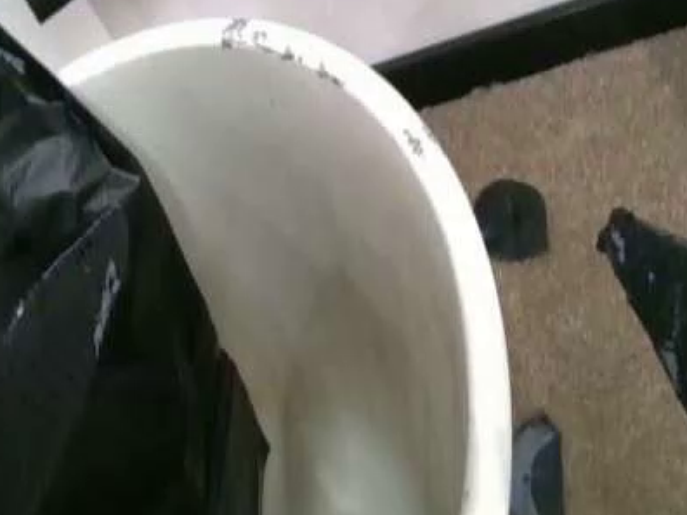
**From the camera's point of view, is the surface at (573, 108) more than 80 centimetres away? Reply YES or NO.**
NO

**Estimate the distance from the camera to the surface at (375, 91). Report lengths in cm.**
Around 19.9 centimetres

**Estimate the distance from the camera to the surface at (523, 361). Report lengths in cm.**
Around 43.8 centimetres

